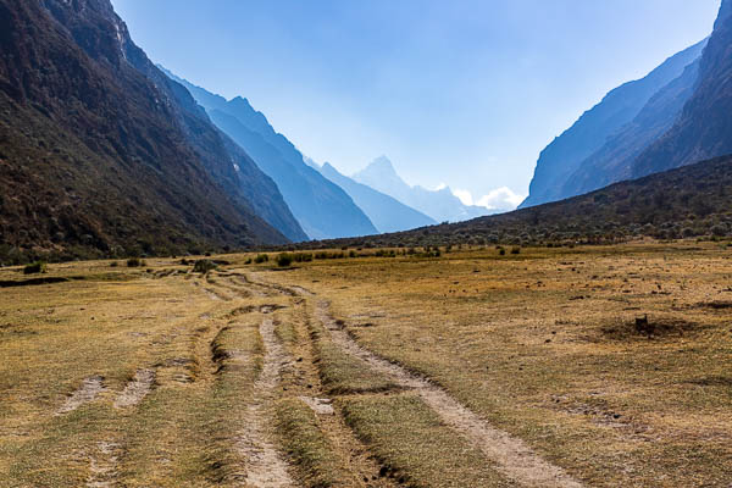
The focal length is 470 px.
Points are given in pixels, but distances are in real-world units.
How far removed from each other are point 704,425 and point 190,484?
1024 centimetres

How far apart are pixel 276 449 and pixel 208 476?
5.58 ft

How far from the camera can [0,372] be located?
16.3 metres

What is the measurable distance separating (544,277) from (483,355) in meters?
21.5

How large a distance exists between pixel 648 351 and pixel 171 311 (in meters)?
26.1

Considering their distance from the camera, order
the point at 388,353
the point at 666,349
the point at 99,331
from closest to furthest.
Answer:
the point at 666,349, the point at 388,353, the point at 99,331

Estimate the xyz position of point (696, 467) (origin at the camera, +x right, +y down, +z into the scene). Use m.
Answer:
(5.65, 3.84, 8.09)

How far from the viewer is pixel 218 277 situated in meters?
54.6

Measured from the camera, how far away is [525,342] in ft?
57.9

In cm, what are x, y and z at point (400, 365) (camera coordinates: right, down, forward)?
(119, 417, 1622)

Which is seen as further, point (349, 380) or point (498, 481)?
point (349, 380)

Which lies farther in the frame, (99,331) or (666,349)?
(99,331)

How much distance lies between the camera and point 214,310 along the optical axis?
30141 millimetres

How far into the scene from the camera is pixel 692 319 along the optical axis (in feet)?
57.6

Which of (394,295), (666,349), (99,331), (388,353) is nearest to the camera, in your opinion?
(666,349)

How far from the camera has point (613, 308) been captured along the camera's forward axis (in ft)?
69.9

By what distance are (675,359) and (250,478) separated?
12.4 metres

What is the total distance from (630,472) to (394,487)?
161 inches

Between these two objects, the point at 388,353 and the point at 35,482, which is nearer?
the point at 35,482

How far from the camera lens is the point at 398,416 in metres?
11.7

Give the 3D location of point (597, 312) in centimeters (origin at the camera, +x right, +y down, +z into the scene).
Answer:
(1018, 304, 2078)

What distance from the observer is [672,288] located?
24.9 meters

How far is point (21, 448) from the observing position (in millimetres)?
10375
